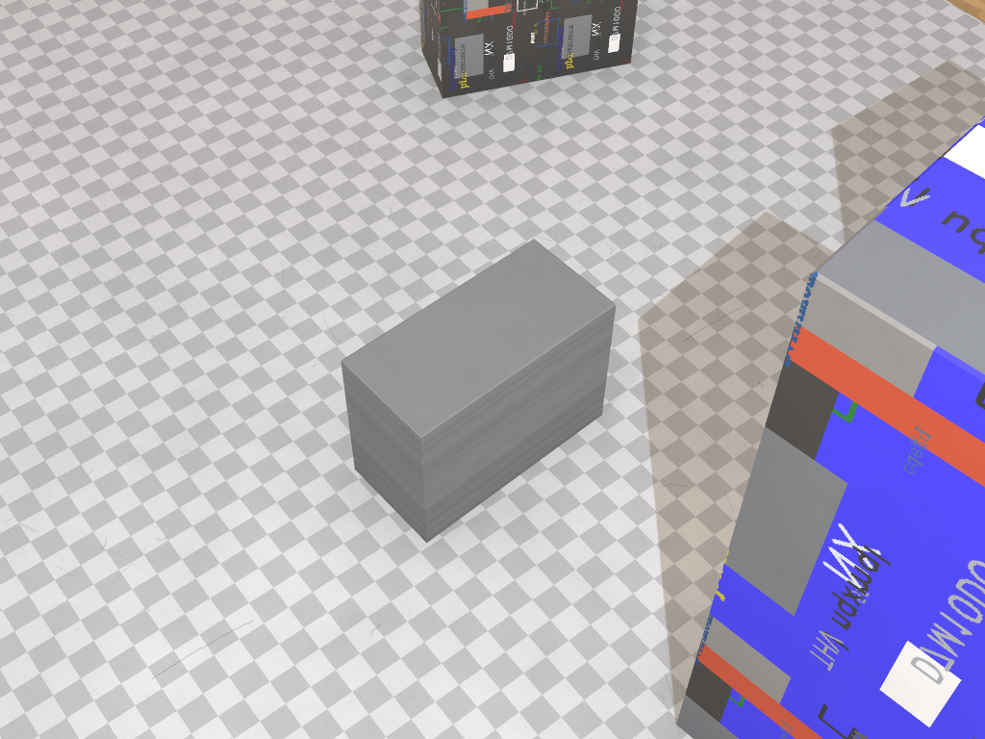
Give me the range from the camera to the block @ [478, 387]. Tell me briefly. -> 402mm or so.
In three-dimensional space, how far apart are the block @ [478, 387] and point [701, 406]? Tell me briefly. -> Approximately 112mm.
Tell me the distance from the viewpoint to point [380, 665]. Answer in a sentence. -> It's about 410mm away.
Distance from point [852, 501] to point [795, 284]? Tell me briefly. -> Close to 259mm.
